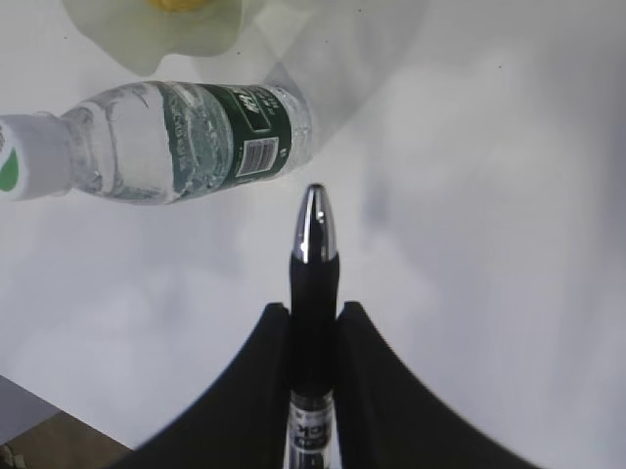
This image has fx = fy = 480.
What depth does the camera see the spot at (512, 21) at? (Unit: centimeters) ~23.7 centimeters
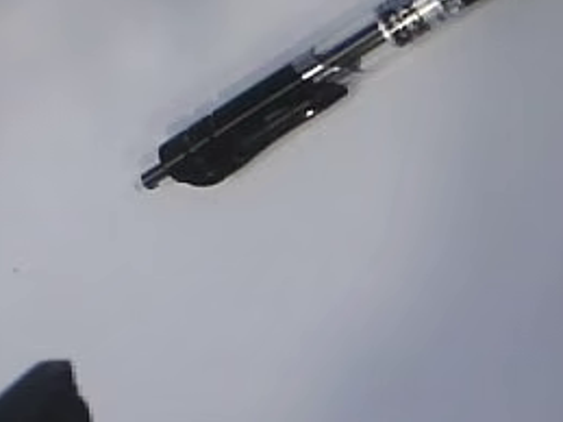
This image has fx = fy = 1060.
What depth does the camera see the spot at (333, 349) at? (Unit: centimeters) ~28.0 centimeters
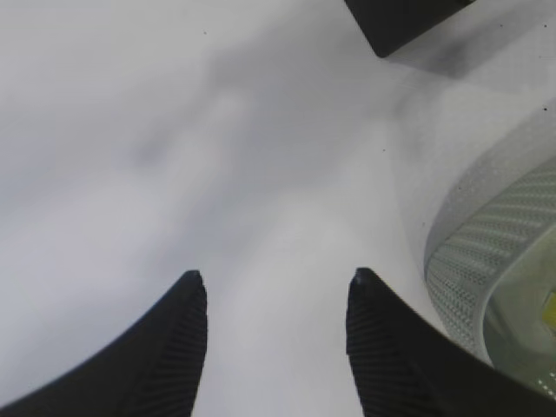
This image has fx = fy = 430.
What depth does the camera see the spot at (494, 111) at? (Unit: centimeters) ~30.4 centimeters
